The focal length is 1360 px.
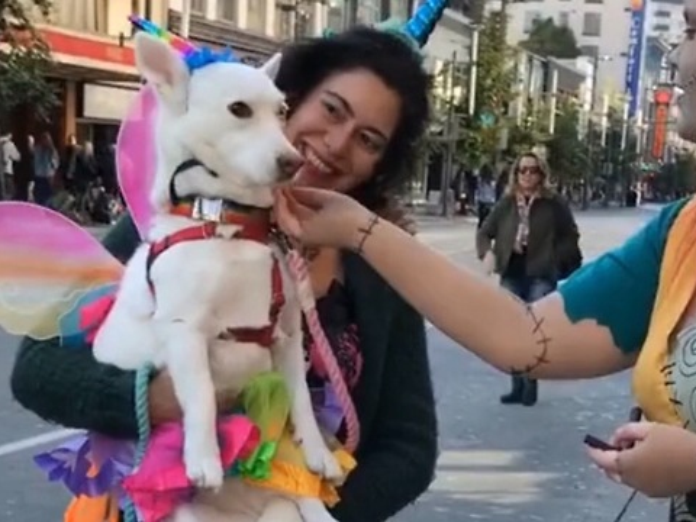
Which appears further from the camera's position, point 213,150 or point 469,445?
point 469,445

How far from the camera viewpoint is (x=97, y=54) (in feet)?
102

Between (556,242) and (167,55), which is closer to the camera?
(167,55)

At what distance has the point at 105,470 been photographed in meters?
2.37

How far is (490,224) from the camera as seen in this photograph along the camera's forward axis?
36.4 ft

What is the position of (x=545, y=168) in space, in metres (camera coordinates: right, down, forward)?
(1.57, -0.73, 10.75)

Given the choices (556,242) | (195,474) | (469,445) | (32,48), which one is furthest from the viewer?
(32,48)

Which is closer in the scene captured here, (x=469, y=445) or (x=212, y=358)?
(x=212, y=358)

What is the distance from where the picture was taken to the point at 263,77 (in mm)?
2471

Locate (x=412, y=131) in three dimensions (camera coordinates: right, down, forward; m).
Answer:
(0.13, -0.27, 2.84)

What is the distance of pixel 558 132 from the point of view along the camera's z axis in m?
63.9

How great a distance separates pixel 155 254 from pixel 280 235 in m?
0.23

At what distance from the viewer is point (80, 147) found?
91.1 ft

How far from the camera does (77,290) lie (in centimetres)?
254

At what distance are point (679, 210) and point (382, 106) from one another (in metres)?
0.87

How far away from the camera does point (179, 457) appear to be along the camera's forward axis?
223 centimetres

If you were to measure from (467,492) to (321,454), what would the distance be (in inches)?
187

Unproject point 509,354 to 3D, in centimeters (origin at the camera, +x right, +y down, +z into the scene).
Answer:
(25, 15, 213)

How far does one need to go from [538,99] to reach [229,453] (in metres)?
72.2

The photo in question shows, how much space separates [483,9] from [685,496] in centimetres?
6088

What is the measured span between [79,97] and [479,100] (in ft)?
59.3

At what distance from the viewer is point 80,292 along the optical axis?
2537 mm

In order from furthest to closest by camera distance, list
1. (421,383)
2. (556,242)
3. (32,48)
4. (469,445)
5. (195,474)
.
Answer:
(32,48) → (556,242) → (469,445) → (421,383) → (195,474)
